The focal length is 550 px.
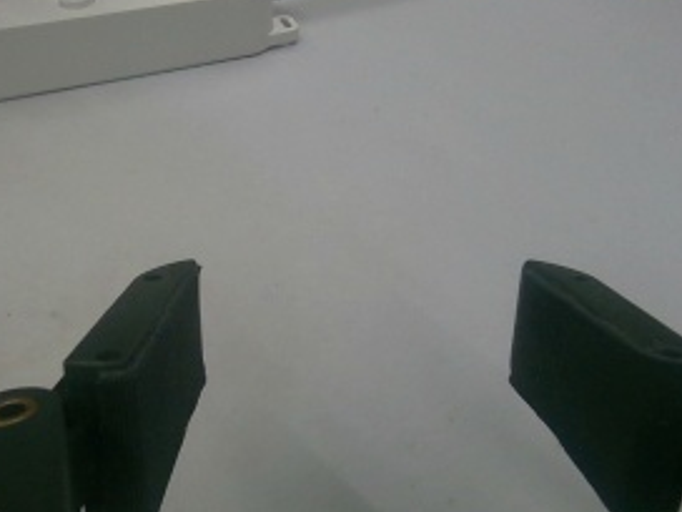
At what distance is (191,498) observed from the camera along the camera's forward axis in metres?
0.13

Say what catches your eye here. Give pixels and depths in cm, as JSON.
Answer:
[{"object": "strip", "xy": [21, 28], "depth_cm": 21.2}]

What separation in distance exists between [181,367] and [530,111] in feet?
0.73

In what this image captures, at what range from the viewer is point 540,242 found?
0.20m

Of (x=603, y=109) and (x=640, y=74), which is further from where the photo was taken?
(x=640, y=74)

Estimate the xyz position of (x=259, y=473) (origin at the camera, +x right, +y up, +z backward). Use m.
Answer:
(-0.021, -0.055, -0.137)

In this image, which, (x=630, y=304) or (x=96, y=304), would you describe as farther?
(x=96, y=304)

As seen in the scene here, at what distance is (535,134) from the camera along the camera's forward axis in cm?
24.5

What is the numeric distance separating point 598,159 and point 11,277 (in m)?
0.23

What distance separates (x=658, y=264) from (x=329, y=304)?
0.388 feet

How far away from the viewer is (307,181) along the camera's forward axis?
0.691ft

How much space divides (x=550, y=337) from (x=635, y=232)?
141 mm

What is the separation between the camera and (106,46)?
0.23 meters

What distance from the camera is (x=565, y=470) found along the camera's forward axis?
14.6 centimetres

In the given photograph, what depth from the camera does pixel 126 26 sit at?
0.23 metres

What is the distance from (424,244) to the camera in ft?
0.64

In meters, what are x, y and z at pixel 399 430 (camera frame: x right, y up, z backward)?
(0.016, -0.047, -0.149)

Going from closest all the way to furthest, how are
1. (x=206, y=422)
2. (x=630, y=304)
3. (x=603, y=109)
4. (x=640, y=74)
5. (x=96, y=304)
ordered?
(x=630, y=304) → (x=206, y=422) → (x=96, y=304) → (x=603, y=109) → (x=640, y=74)
